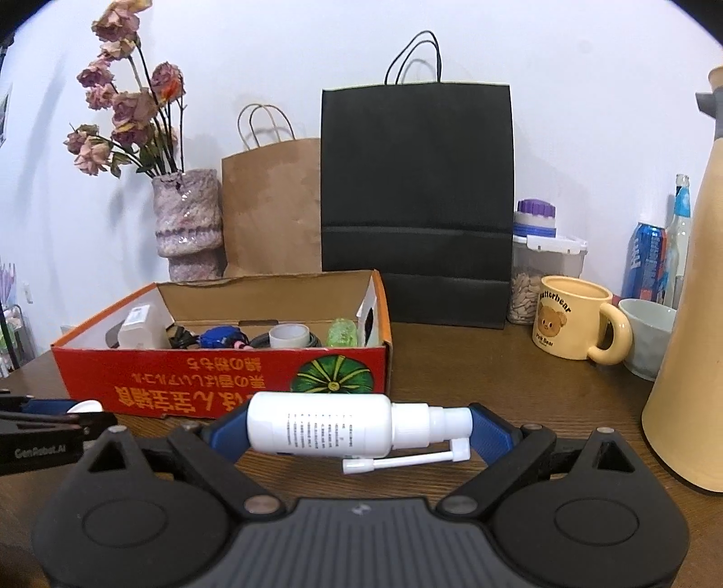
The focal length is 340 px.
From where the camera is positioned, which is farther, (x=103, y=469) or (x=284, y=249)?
(x=284, y=249)

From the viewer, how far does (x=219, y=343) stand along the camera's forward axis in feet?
1.194

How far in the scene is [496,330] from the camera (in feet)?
1.375

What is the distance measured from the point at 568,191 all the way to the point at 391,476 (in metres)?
0.501

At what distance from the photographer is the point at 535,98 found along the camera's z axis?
0.390m

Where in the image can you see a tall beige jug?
(691, 316)

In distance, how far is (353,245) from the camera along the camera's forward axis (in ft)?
1.449

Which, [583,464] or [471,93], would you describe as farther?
[471,93]

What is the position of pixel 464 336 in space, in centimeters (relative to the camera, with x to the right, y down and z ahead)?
(12.6, 1.2, 40.6)

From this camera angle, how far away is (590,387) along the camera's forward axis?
27.8 cm

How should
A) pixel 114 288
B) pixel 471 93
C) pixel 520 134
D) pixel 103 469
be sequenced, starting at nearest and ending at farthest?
1. pixel 103 469
2. pixel 471 93
3. pixel 520 134
4. pixel 114 288

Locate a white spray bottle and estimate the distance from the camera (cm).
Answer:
(326, 428), 11.6 cm

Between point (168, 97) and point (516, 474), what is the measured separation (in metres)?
0.506

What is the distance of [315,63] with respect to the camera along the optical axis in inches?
17.55

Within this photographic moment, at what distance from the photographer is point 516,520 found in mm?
48

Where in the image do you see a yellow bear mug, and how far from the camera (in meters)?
[574,324], 0.319 meters

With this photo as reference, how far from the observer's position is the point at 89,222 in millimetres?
704

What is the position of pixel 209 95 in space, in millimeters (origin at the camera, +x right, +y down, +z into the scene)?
(-309, -463, 503)

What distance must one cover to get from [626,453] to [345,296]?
396 mm

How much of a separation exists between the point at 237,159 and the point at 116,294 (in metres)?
0.585
